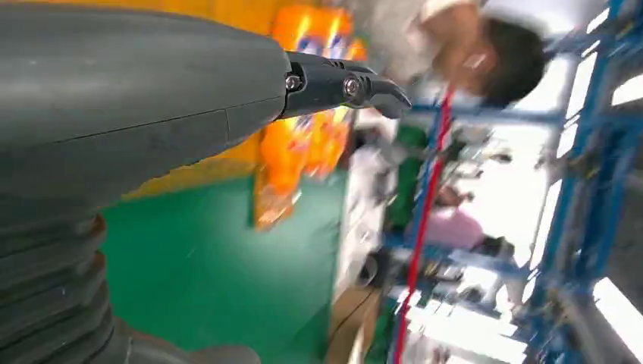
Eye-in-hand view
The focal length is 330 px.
Comparing how far pixel column 472, row 223 and pixel column 337, row 333 are from the camera, the farther is pixel column 472, row 223.
Taking depth into account, pixel column 412, row 182 and pixel column 337, row 333 are 4.6 feet apart.
Pixel column 412, row 182 is at a depth of 7.2 feet.
